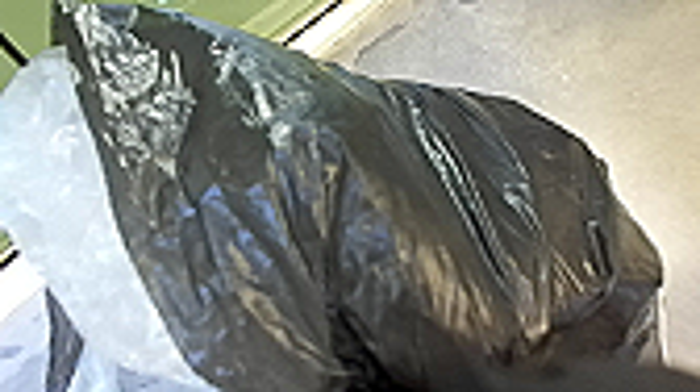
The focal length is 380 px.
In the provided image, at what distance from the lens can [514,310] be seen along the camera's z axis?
11.7cm

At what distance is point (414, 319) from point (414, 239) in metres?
0.023

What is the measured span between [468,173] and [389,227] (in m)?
0.040

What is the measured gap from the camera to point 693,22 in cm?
83.1

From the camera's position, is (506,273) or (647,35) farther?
(647,35)

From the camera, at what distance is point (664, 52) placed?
0.822 metres

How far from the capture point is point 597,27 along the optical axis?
0.913m

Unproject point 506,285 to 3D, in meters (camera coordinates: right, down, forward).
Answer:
(0.049, 0.028, 0.118)

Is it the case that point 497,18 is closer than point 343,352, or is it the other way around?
point 343,352

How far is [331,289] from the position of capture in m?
0.116

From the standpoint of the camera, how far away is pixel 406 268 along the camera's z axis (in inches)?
4.44

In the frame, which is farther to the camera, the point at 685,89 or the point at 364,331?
the point at 685,89

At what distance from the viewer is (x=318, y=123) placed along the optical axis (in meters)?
0.122

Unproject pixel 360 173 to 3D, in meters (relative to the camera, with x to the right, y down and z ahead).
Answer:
(0.003, -0.007, 0.118)

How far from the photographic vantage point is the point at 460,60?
35.39 inches

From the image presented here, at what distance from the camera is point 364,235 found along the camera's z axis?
0.115 metres

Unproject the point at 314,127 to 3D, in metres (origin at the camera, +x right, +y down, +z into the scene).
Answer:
(-0.011, -0.022, 0.122)

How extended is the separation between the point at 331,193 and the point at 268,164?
22 mm

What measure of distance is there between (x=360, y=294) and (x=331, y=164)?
4.1 centimetres

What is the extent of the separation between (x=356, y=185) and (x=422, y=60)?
0.817 m

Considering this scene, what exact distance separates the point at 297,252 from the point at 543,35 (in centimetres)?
124.1
